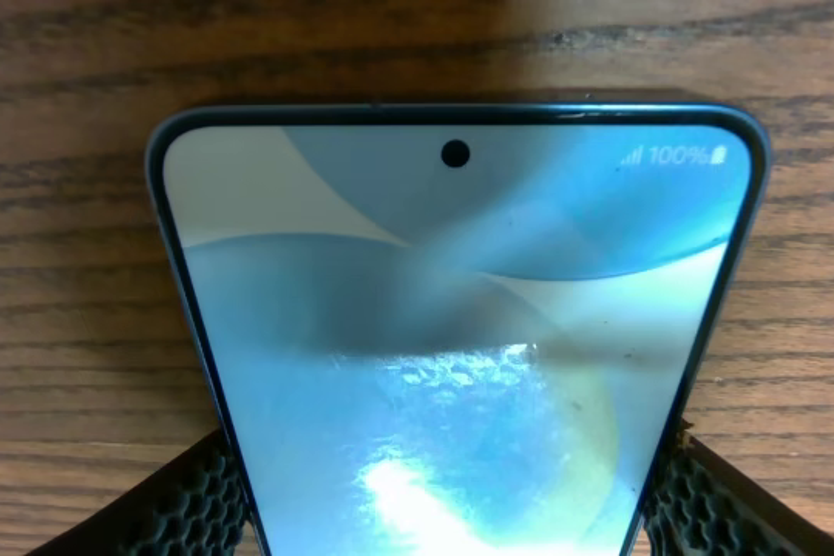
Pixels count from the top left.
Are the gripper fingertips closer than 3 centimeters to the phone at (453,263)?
no

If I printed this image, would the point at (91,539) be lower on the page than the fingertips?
yes

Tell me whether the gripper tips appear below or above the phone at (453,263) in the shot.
below

